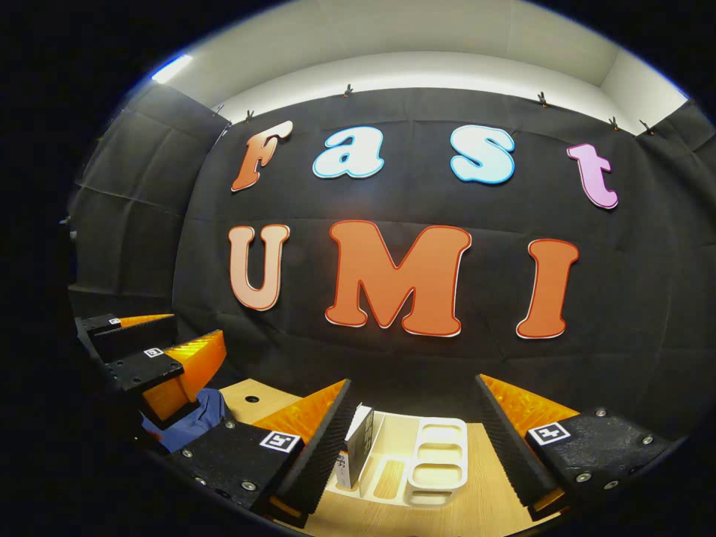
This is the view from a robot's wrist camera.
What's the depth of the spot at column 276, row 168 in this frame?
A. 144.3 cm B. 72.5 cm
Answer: B.
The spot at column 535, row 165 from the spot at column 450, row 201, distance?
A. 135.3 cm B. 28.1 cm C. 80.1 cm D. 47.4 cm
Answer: B.
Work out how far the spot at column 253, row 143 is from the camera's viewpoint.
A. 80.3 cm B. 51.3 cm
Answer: A.
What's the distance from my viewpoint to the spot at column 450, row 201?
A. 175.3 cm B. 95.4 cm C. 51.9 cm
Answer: C.
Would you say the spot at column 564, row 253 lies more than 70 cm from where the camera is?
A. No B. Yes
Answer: A.
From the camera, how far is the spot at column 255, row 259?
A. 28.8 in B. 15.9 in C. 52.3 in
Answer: A.
